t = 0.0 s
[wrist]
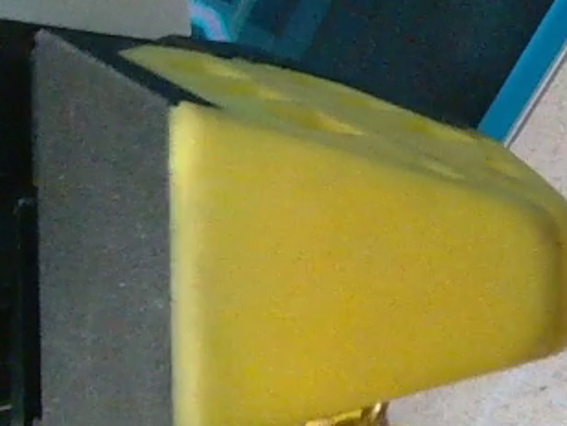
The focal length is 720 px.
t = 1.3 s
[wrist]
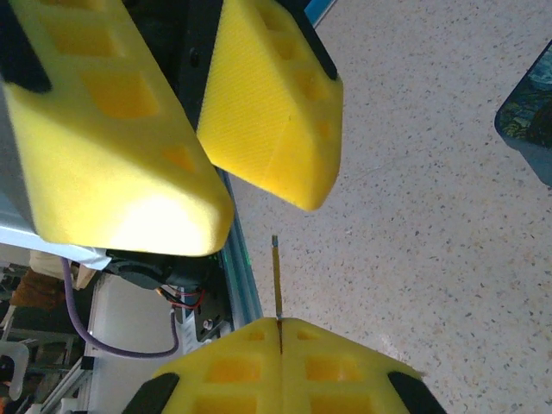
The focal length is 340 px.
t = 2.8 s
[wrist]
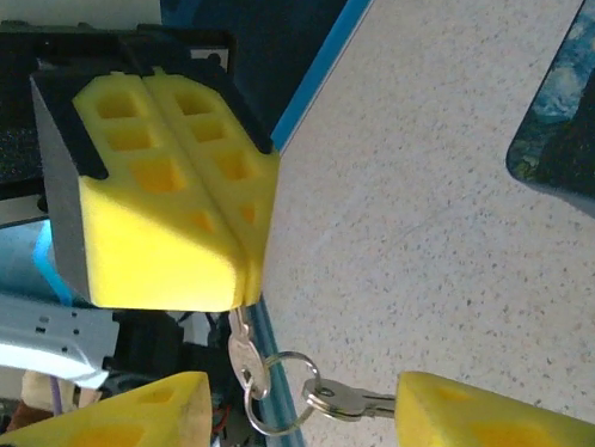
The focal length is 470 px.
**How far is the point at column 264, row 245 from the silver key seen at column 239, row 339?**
0.9 inches

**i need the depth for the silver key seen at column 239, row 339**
4.3 inches

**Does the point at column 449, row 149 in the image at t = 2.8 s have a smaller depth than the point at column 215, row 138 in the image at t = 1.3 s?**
no

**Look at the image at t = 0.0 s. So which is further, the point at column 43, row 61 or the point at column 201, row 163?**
the point at column 43, row 61

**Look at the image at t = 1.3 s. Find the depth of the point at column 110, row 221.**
2.4 inches

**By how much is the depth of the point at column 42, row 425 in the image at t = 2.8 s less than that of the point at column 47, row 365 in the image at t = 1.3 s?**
121.5 inches

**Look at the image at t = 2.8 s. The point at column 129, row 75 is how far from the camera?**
4.7 inches

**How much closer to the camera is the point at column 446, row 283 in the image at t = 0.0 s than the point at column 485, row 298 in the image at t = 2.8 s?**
8.9 inches

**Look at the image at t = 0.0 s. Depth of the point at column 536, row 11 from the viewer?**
24.7 inches

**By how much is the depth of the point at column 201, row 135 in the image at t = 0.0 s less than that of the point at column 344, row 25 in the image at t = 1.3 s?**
15.4 inches

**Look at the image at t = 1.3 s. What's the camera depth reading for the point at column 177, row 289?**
19.4 inches

